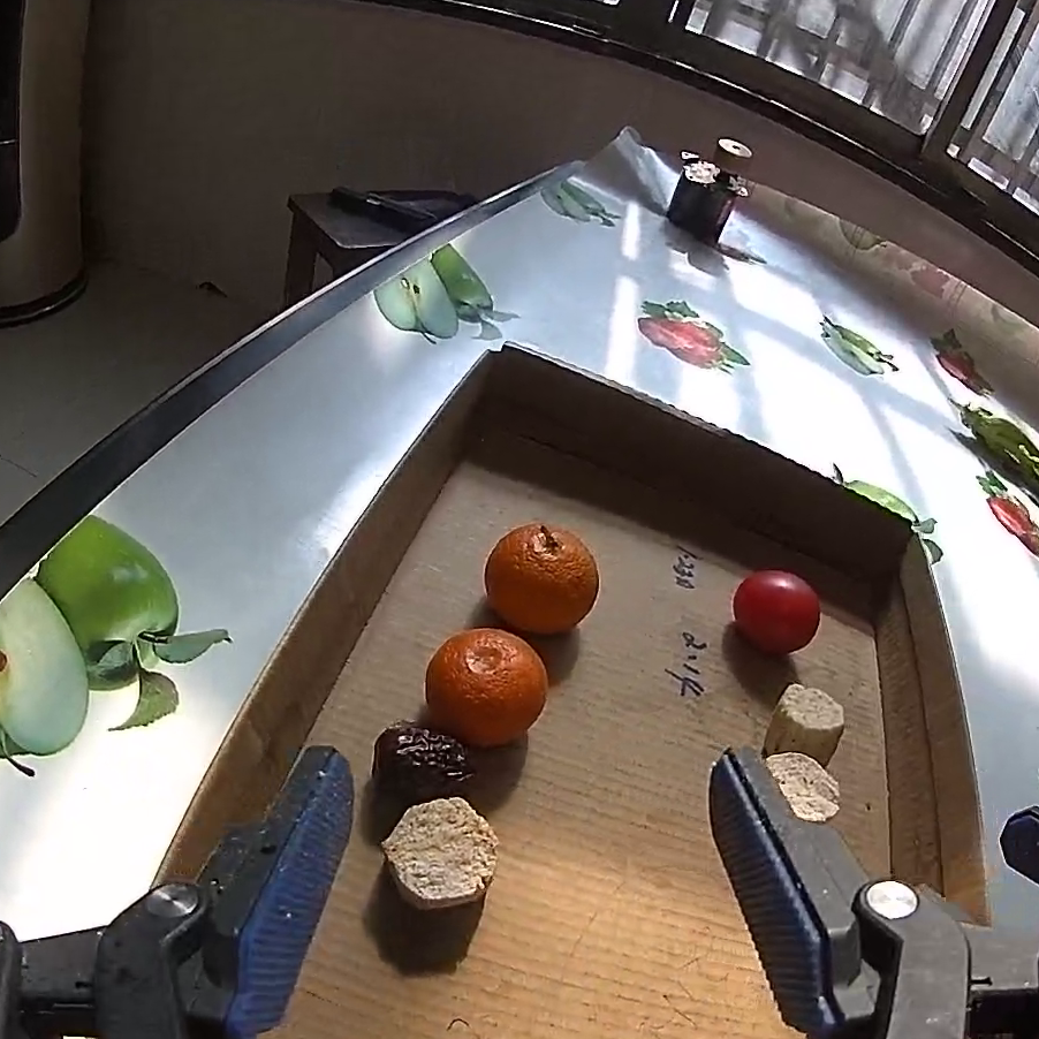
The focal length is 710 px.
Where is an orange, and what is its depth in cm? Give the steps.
Pixel: (487, 682)
Edge pixels: (425, 687), (546, 687)
Size in pixels = 546 - 425 = 121 px
Real size ~ 3.2 cm
Depth = focal length * real size / size in pixels = 710 * 3.2 / 121 = 18.8 cm
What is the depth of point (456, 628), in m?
0.224
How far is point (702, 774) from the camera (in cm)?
20.9
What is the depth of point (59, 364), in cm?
131.0
